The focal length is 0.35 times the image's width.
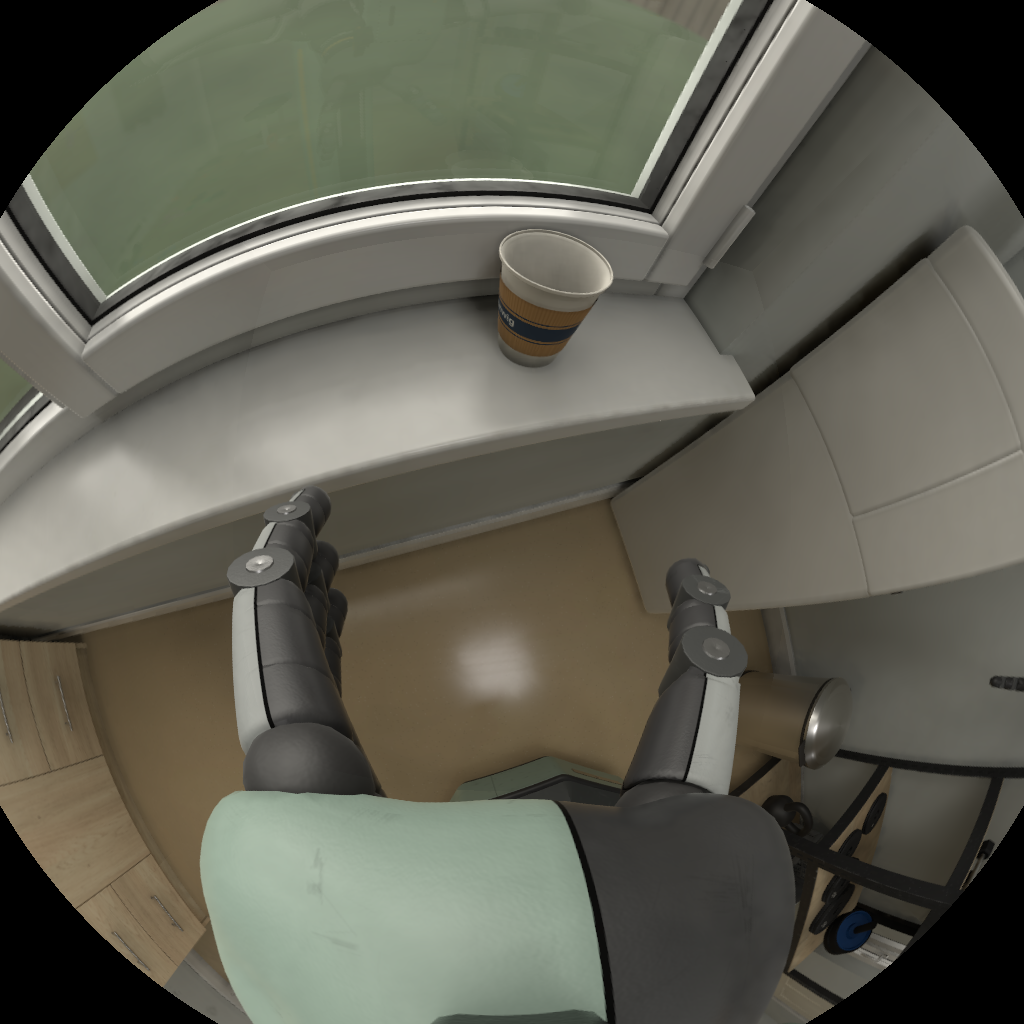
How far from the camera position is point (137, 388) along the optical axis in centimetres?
18.2

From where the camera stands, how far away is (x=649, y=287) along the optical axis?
0.313 metres

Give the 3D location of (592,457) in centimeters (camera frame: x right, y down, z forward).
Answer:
(13.5, -9.1, 58.1)

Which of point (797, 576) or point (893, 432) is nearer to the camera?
point (893, 432)

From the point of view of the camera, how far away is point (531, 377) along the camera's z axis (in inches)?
10.45

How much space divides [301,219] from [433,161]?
1789 millimetres

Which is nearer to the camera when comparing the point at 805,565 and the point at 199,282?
the point at 199,282

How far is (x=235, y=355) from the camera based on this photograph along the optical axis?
226mm

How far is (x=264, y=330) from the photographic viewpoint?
219 mm

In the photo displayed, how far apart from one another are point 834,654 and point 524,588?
3.154ft

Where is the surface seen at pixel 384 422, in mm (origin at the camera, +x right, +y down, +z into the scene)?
(-90, -63, 234)

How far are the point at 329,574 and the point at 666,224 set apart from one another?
353 mm

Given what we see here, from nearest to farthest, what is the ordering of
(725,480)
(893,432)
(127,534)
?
(127,534) < (893,432) < (725,480)

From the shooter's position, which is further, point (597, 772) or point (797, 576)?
point (597, 772)

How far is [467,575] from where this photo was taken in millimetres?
836

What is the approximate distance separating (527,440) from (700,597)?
189 mm

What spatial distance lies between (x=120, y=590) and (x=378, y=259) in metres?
0.792

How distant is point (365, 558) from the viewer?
742 millimetres

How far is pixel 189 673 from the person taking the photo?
61.4 cm

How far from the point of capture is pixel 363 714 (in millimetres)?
701

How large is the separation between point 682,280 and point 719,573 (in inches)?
20.02

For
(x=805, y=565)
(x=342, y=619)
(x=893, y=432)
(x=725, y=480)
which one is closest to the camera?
(x=342, y=619)

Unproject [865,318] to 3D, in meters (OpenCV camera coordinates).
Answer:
(0.395, -0.216, 0.211)
